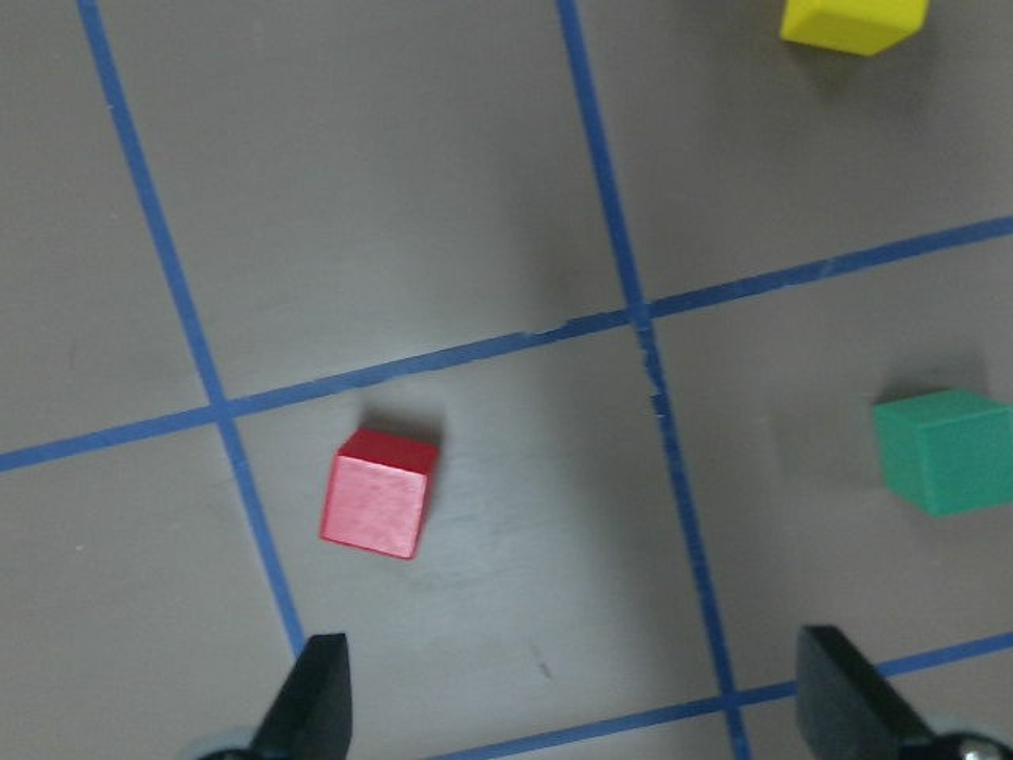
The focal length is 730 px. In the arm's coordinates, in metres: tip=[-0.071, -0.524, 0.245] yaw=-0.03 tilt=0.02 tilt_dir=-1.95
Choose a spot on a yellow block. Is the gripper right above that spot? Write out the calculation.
Yellow block: at (863, 27)
Where the gripper would land: (539, 426)
Offset right in the picture ≈ 0.151 m
Offset up in the picture ≈ 0.193 m
Picture right, in the arm's axes = (cos(yaw), sin(yaw)) = (cos(-0.03), sin(-0.03)) = (1.000, -0.030)
Picture up, in the arm's axes = (-sin(yaw), cos(yaw)) = (0.030, 1.000)
Move = offset right · picture right + offset up · picture up = 0.151 · (1.000, -0.030) + 0.193 · (0.030, 1.000) = (0.157, 0.188) m
Goal = tip + move = (-0.071, -0.524) + (0.157, 0.188) = (0.086, -0.336) m
Length of the move = √(0.157² + 0.188²) = 0.245 m
Lined up (within 0.02 m)? 0.245 ≥ 0.02, so no
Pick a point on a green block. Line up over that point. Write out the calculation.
Green block: at (944, 442)
Where the gripper would land: (539, 426)
Offset right in the picture ≈ 0.197 m
Offset up in the picture ≈ -0.003 m
Picture right, in the arm's axes = (cos(yaw), sin(yaw)) = (cos(-0.03), sin(-0.03)) = (1.000, -0.030)
Picture up, in the arm's axes = (-sin(yaw), cos(yaw)) = (0.030, 1.000)
Move = offset right · picture right + offset up · picture up = 0.197 · (1.000, -0.030) + (-0.003) · (0.030, 1.000) = (0.197, -0.009) m
Goal = tip + move = (-0.071, -0.524) + (0.197, -0.009) = (0.126, -0.533) m
Length of the move = √(0.197² + (-0.009)²) = 0.197 m
Lined up already (within 0.02 m)? 0.197 ≥ 0.02, so no
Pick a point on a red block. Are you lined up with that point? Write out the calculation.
Red block: at (382, 471)
Where the gripper would land: (539, 426)
Offset right in the picture ≈ -0.080 m
Offset up in the picture ≈ -0.011 m
Picture right, in the arm's axes = (cos(yaw), sin(yaw)) = (cos(-0.03), sin(-0.03)) = (1.000, -0.030)
Picture up, in the arm's axes = (-sin(yaw), cos(yaw)) = (0.030, 1.000)
Move = offset right · picture right + offset up · picture up = -0.080 · (1.000, -0.030) + (-0.011) · (0.030, 1.000) = (-0.080, -0.009) m
Goal = tip + move = (-0.071, -0.524) + (-0.080, -0.009) = (-0.151, -0.533) m
Length of the move = √((-0.080)² + (-0.009)²) = 0.081 m
Lined up (within 0.02 m)? 0.081 ≥ 0.02, so no
